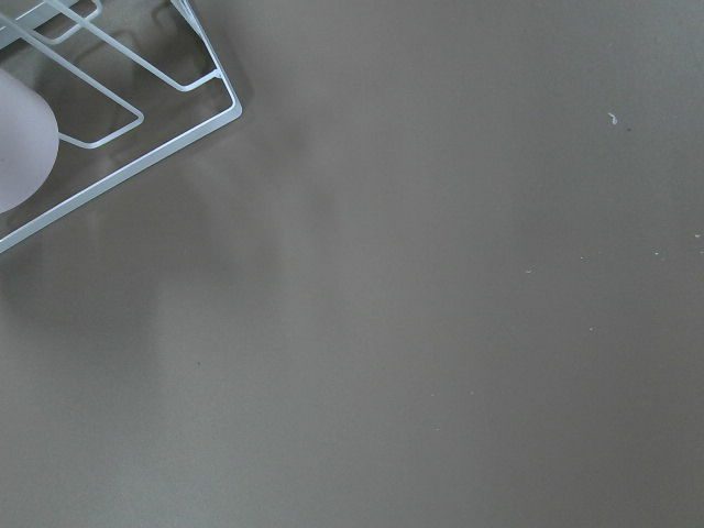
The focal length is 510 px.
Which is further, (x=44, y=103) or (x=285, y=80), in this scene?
(x=285, y=80)

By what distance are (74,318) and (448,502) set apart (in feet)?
0.88

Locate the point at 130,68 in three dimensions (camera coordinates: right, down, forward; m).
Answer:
(-0.149, -0.133, 0.342)

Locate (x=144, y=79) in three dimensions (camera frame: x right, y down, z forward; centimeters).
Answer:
(-13.8, -12.5, 34.0)

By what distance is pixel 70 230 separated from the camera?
1.126 feet

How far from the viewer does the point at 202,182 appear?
13.20 inches

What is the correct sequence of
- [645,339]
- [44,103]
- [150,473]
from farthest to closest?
[150,473], [645,339], [44,103]

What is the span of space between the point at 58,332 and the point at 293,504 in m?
0.19

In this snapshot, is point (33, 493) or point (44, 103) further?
point (33, 493)

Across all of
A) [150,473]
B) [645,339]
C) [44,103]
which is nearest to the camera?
[44,103]

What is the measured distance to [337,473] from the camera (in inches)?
12.54

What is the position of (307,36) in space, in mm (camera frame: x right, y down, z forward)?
(-29, -149, 332)

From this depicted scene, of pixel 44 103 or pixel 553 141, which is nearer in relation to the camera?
pixel 44 103

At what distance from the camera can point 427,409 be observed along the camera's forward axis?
31.5 cm

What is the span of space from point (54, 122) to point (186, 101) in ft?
0.29

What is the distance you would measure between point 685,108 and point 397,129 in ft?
0.57

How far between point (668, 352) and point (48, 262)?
1.302ft

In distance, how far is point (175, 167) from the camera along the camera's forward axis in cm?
33.8

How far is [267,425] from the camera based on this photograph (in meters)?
0.32

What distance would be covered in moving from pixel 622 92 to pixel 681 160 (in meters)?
0.05

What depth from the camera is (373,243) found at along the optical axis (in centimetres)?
32.2

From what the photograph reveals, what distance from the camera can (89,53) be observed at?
34.5 centimetres

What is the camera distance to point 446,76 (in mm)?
322
